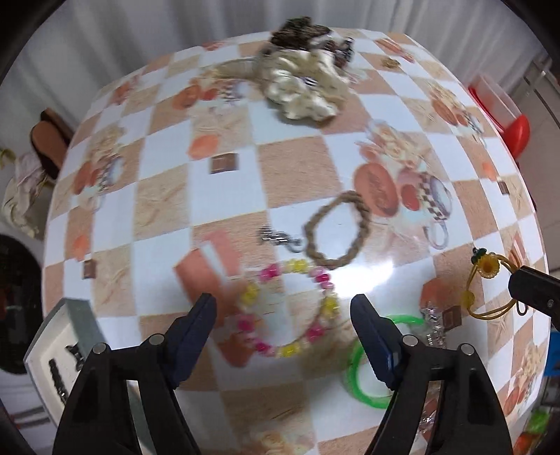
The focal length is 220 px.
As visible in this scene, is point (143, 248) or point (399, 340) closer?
point (399, 340)

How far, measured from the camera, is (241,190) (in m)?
0.172

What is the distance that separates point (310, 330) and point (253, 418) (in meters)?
0.088

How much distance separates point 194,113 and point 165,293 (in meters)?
0.193

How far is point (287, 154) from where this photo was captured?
0.591 feet

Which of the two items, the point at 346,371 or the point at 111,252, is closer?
the point at 346,371

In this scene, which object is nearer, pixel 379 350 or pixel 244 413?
pixel 379 350

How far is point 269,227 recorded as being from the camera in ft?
0.534

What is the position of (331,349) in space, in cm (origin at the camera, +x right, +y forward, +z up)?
(3.5, 13.8, -7.9)

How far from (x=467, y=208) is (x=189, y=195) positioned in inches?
10.83

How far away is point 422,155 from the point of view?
0.180 meters

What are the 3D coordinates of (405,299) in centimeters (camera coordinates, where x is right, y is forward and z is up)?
(9.6, 14.5, -4.8)

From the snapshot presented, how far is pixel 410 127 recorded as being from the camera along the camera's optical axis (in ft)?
0.623

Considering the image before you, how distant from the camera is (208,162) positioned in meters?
0.181

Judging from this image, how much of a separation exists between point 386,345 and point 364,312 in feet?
0.080

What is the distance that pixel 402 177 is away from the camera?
0.173 metres

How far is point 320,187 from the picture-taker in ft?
0.561

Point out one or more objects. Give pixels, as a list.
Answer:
- pink-and-yellow bead bracelet (287, 308)
